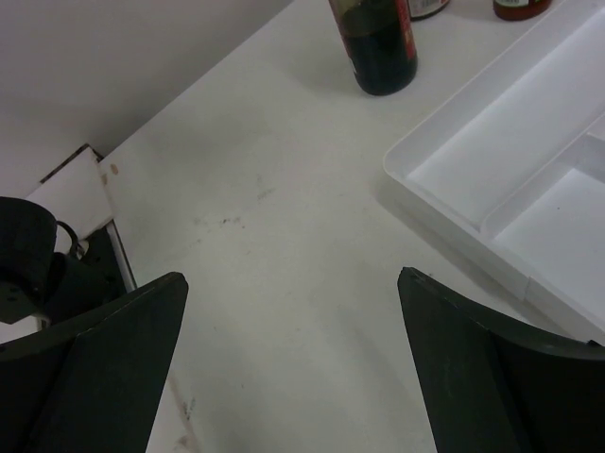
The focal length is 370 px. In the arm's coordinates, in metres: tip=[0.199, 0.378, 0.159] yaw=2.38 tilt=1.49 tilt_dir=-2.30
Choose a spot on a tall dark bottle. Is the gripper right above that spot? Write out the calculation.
Tall dark bottle: pixel (374, 27)
Going straight down, the gripper lands at: (375, 363)
Error right in the picture: about 0.053 m
Error up in the picture: about 0.260 m
Picture right, in the arm's axes = (cos(yaw), sin(yaw)) = (cos(2.38), sin(2.38)) = (-0.724, 0.690)
Picture up, in the arm's axes = (-sin(yaw), cos(yaw)) = (-0.690, -0.724)
Move = error right * picture right + error up * picture up = 0.053 * (-0.724, 0.690) + 0.260 * (-0.690, -0.724) = (-0.218, -0.152) m
New position = tip + move = (0.199, 0.378) + (-0.218, -0.152) = (-0.019, 0.226) m
Distance to move = sqrt((-0.218)^2 + (-0.152)^2) = 0.266 m
Lined up (within 0.02 m)? 0.266 >= 0.02, so no
